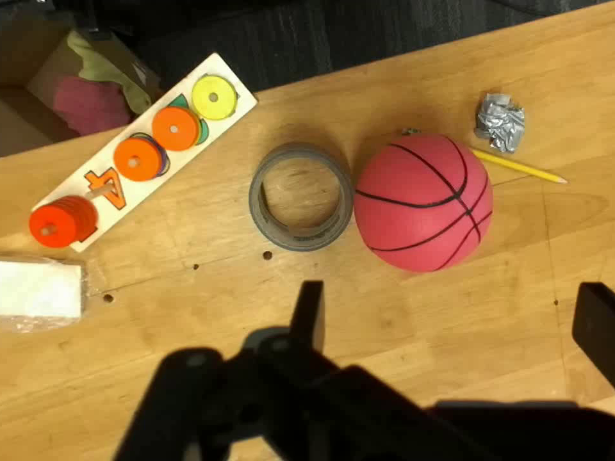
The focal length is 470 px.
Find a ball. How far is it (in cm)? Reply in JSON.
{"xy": [423, 203], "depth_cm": 35.2}
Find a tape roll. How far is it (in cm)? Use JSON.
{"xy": [301, 243], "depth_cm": 43.0}
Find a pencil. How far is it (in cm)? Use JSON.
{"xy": [517, 166], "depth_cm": 46.8}
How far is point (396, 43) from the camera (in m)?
1.248
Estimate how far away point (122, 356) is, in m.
0.477
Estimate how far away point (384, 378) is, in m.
0.527
